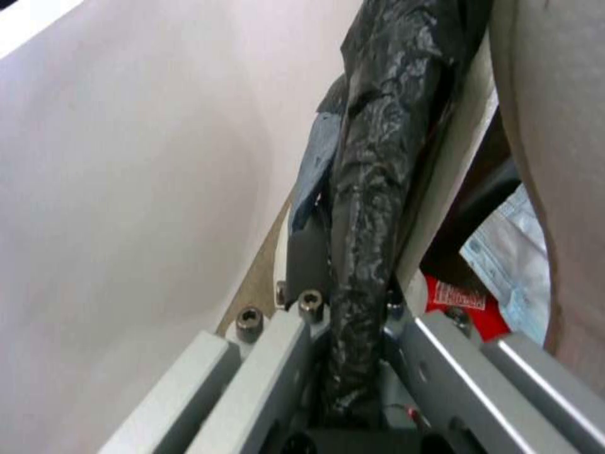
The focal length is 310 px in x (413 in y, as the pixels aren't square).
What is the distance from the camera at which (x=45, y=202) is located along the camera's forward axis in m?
0.198

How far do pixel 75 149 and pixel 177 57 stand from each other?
0.307 ft

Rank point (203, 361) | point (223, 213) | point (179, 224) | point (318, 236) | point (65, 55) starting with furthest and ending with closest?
point (223, 213) → point (179, 224) → point (65, 55) → point (318, 236) → point (203, 361)

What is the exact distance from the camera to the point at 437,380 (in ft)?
0.264

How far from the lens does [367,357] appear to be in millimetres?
89

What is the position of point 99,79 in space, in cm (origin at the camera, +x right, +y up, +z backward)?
(-12.7, 7.0, -19.4)

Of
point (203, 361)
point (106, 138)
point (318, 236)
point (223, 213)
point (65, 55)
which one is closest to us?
point (203, 361)

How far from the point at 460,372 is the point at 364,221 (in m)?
0.037

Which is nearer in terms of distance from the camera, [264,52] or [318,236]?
[318,236]

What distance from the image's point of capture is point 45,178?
187mm

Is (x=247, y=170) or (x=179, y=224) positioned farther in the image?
(x=247, y=170)

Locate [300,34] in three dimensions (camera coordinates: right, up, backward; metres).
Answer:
(-0.002, 0.202, -0.435)

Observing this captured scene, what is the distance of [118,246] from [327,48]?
0.430m

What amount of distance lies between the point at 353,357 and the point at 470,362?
30mm

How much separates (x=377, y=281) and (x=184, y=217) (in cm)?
28.0

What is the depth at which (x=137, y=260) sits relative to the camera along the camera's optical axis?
28.4 centimetres

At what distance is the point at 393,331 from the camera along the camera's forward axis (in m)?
0.096

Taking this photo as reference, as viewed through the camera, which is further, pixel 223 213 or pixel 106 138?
pixel 223 213

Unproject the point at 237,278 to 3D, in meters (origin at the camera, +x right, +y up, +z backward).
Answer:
(-0.110, -0.066, -0.527)

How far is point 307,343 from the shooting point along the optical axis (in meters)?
0.092

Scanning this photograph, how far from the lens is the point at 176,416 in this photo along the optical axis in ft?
0.217

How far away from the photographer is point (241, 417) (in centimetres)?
6.6

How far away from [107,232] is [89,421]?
0.667 ft
